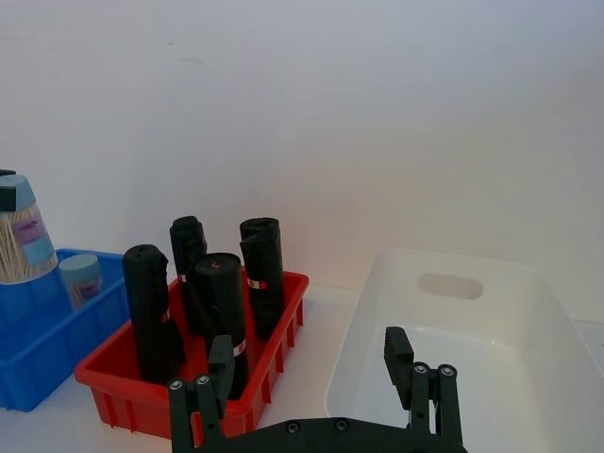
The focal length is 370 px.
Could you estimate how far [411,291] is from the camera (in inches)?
19.19

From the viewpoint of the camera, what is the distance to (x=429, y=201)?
521 mm

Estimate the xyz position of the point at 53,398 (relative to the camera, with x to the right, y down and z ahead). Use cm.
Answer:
(-27.3, 19.0, 40.7)

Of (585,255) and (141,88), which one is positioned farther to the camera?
(141,88)

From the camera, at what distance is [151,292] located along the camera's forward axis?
1.212 ft

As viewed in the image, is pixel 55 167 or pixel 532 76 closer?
pixel 532 76

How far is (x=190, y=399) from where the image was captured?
0.444ft

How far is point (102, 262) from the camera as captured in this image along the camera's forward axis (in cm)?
57.6

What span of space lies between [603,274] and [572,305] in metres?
0.059

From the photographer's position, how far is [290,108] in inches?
20.89

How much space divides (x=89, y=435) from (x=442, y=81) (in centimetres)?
55.8

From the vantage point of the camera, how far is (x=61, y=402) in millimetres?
402

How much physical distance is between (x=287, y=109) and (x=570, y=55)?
34.4cm

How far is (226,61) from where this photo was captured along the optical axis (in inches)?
21.01

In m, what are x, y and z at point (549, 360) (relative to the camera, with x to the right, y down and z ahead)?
(0.243, 0.130, 0.359)

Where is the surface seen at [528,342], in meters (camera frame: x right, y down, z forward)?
(0.260, 0.131, 0.420)

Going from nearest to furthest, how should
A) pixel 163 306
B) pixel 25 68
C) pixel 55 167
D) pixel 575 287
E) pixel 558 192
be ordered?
1. pixel 163 306
2. pixel 558 192
3. pixel 575 287
4. pixel 25 68
5. pixel 55 167

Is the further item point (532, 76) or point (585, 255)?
point (585, 255)

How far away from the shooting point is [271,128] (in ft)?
1.808

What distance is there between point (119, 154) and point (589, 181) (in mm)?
703

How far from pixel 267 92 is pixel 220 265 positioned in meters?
0.296

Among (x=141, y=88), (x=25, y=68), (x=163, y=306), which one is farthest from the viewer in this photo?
(x=25, y=68)

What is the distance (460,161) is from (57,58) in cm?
65.4
